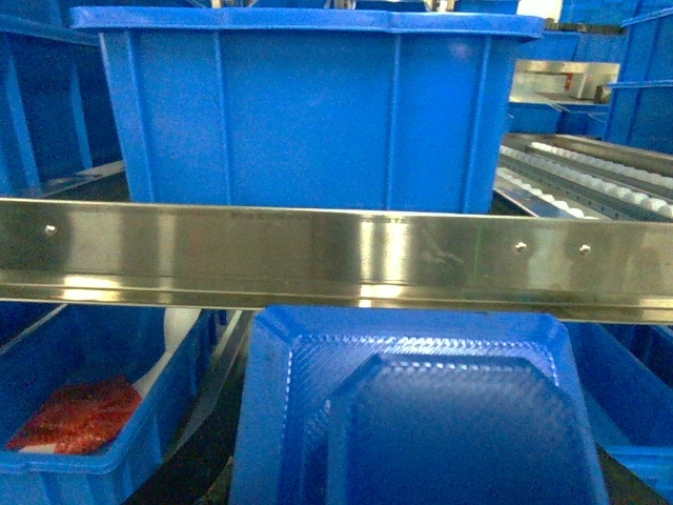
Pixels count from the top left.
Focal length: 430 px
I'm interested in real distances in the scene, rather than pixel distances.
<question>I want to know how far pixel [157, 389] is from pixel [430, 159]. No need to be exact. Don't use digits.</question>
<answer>six hundred eleven millimetres</answer>
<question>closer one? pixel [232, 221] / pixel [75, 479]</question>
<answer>pixel [232, 221]</answer>
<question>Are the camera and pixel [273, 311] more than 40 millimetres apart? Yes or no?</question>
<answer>yes</answer>
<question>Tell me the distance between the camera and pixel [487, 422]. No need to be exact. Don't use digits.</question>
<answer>sixty-seven millimetres</answer>
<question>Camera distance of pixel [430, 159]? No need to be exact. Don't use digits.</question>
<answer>three hundred forty-nine millimetres</answer>
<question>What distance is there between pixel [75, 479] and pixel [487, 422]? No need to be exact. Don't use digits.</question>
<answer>six hundred eighty millimetres</answer>
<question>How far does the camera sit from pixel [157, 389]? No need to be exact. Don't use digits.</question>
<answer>seven hundred fourteen millimetres</answer>
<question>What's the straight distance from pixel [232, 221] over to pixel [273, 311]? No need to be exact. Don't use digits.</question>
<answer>two hundred eighty-three millimetres</answer>
